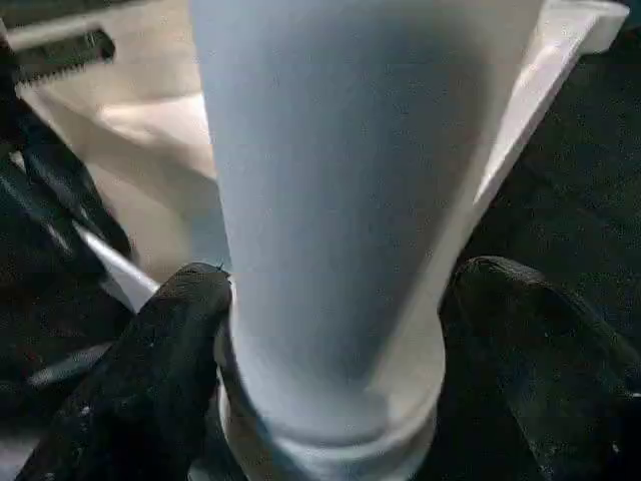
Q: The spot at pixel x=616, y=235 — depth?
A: 16.5 cm.
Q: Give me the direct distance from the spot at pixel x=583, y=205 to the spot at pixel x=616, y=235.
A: 2.0 cm.
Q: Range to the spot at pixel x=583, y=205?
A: 17.9 cm.
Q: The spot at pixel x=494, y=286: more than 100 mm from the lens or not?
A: No.
